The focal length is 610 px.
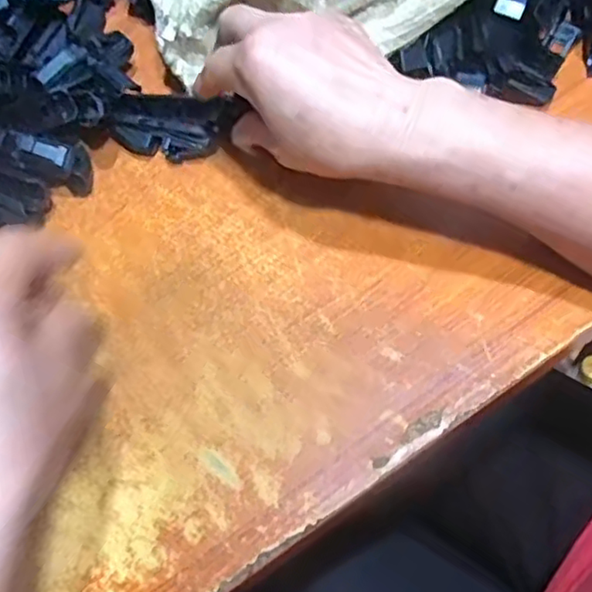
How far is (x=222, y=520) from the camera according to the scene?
29.5 cm

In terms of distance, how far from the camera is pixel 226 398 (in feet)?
1.068

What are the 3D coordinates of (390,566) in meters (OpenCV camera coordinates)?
(0.071, 0.203, 0.451)

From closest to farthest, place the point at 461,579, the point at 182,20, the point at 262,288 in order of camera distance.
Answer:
the point at 262,288 → the point at 182,20 → the point at 461,579

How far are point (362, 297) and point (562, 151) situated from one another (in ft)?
0.411

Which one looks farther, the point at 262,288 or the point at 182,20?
the point at 182,20

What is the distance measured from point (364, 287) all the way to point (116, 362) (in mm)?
145

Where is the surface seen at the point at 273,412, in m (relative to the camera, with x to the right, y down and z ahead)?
(-0.012, 0.061, 0.318)

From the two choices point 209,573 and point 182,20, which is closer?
point 209,573

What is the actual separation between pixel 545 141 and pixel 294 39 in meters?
0.130

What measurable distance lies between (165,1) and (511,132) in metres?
0.245

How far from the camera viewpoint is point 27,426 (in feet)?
0.696

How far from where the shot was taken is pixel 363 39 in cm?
31.5

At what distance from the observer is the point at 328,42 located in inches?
12.09

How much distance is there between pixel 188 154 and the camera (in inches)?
15.92

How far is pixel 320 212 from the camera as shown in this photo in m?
0.372

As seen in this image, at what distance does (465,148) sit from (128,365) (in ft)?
0.692

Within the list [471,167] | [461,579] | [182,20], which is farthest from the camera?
[461,579]

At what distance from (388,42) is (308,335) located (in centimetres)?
19.0

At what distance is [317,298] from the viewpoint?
0.346m

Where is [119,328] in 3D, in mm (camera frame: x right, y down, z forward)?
(-101, 19, 357)

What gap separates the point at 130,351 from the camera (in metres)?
0.348

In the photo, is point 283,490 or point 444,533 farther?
point 444,533
